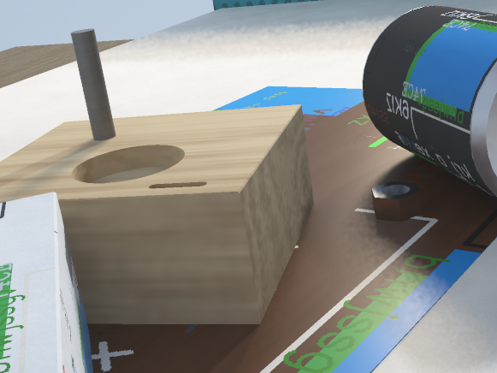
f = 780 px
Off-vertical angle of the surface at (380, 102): 1°
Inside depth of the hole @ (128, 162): 9 mm
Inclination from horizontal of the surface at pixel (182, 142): 0°
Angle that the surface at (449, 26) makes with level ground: 21°
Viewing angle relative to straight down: 70°
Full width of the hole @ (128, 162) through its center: 43 mm
